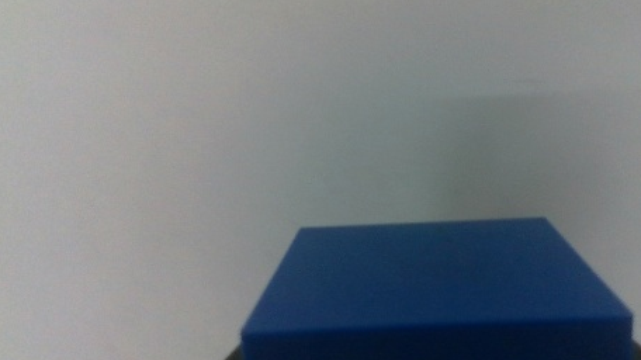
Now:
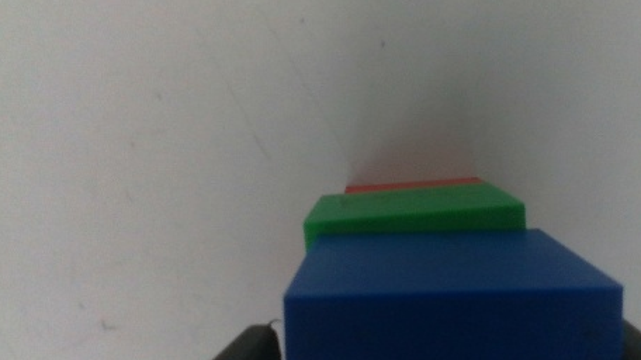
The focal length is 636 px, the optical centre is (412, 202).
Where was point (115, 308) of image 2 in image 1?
out of view
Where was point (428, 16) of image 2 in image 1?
[482, 163]
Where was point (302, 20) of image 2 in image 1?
[395, 164]
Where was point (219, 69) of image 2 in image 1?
[334, 197]
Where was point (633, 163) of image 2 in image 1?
[628, 271]
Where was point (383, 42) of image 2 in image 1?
[450, 181]
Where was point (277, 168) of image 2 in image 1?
hidden
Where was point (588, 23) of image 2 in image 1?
[593, 171]
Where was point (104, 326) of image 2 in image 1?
out of view
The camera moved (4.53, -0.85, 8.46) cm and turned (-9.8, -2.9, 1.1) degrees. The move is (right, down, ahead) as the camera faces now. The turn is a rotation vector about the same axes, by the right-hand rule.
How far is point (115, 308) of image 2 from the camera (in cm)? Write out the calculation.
In image 1: out of view, so can't triangulate
Estimated depth ≈ 23.7 cm
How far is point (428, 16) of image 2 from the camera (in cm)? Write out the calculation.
In image 1: (482, 163)
Lens distortion: small
Without the rotation = (482, 163) rotated by (9.8, 2.9, -1.1) degrees = (515, 49)
Shift in x = 515 - 428 = 87 px
Pixels from centre = 515 - 412 = 103 px
Depth = (focal length × move right - pixels from centre × move ahead) / shift = (636 × 4.53 - 103 × 8.46) / 87 = (2881.08 - 871.38) / 87 = 2009.7 / 87 = 23.1 cm
